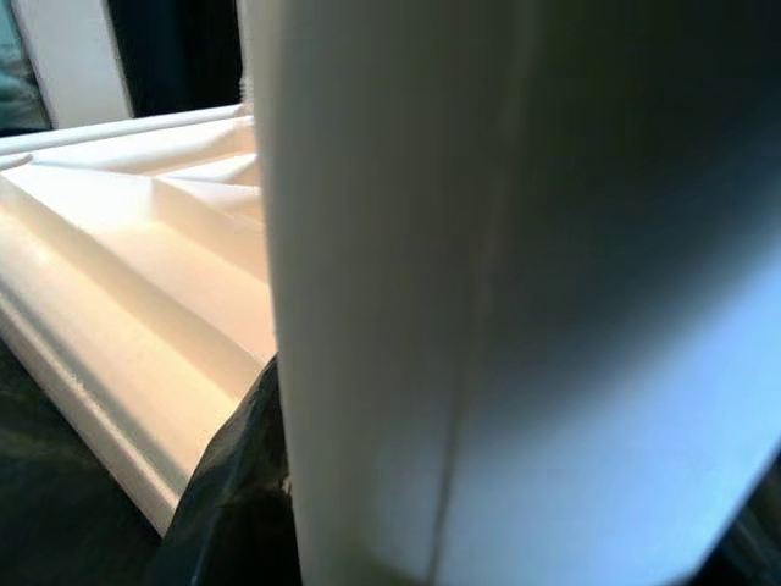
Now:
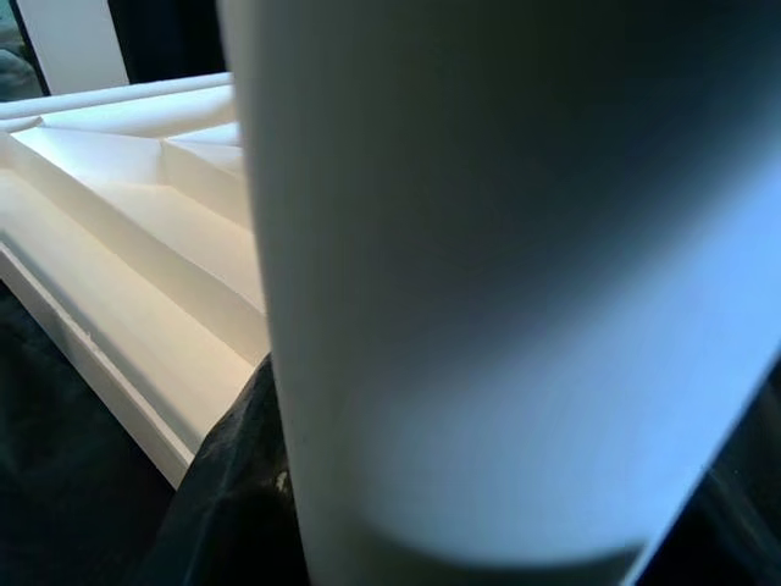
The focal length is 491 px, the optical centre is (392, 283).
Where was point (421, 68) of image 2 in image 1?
out of view
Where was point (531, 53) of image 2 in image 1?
out of view
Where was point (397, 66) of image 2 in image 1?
out of view
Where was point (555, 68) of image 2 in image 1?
out of view
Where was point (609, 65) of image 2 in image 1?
out of view
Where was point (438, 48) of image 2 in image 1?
out of view
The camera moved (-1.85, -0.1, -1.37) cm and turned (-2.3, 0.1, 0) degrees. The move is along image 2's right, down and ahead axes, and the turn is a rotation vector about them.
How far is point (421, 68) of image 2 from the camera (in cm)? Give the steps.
Same point in image 1: out of view, so can't triangulate
Depth by eye ≈ 4.2 cm
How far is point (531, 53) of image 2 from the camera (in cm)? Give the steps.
Same point in image 1: out of view, so can't triangulate
Depth by eye ≈ 3.9 cm
